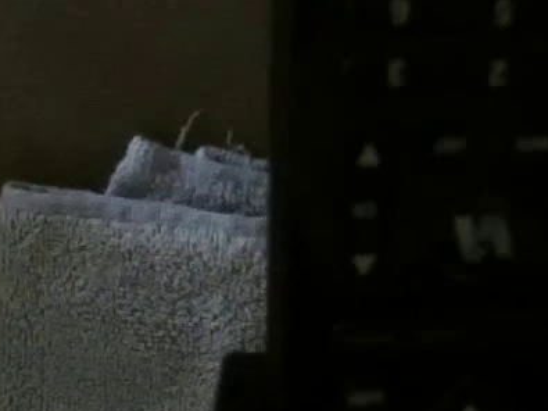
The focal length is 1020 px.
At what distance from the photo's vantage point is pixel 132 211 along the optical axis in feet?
0.894

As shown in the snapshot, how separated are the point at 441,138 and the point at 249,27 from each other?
14.4 centimetres

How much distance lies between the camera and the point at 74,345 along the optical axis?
285 mm

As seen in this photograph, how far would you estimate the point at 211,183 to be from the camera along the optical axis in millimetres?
275

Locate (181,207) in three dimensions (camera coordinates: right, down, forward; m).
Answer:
(-0.025, 0.001, 0.270)

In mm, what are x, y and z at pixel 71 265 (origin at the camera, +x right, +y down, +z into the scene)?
(-56, 17, 279)

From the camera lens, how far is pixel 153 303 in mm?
273

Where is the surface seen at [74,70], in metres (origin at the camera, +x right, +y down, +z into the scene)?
(-0.055, -0.037, 0.279)

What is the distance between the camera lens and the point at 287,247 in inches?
5.24

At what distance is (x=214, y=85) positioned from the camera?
27.4 cm

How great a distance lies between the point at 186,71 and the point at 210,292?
0.195 ft

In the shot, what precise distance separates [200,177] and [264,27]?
0.043 m

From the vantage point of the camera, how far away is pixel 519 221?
0.452ft

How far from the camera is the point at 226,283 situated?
26.8cm

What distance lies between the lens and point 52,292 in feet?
0.929
